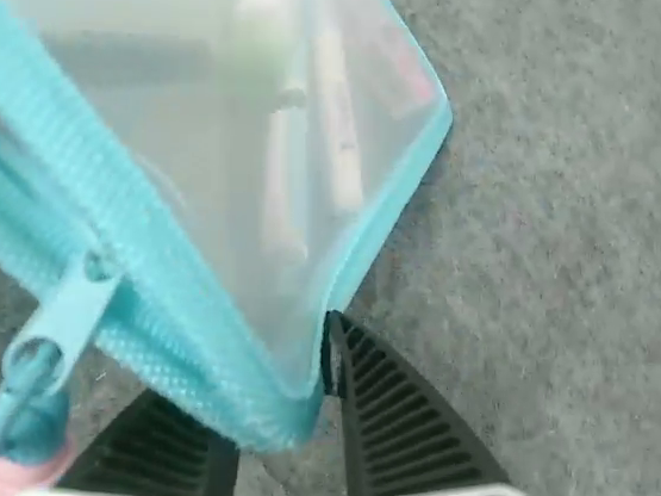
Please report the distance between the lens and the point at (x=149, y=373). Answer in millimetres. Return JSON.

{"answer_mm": 91}

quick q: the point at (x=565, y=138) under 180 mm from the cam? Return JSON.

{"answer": false}

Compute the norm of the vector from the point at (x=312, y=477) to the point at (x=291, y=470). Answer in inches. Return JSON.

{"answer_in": 0.3}

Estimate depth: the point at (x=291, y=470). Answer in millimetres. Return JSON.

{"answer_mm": 195}

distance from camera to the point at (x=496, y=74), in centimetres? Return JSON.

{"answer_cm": 26.2}

